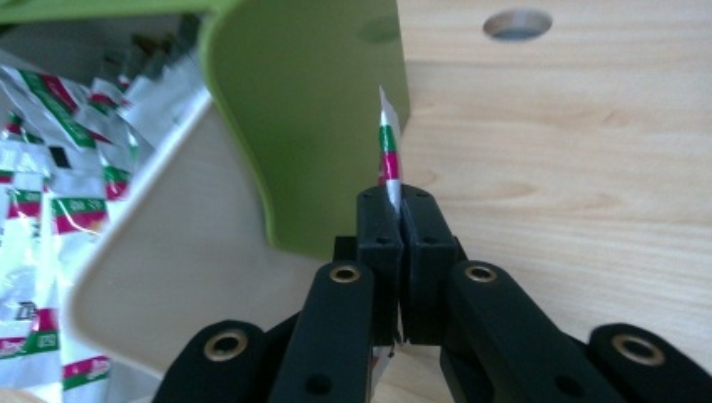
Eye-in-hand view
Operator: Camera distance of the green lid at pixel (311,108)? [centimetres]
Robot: 12.6 centimetres
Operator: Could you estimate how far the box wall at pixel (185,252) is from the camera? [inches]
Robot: 3.4 inches
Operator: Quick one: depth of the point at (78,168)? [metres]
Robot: 0.135 metres
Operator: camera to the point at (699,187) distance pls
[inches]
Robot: 6.7 inches
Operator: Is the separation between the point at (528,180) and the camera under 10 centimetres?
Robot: No
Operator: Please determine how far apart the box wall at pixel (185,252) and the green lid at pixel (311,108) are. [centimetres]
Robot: 6.4 centimetres
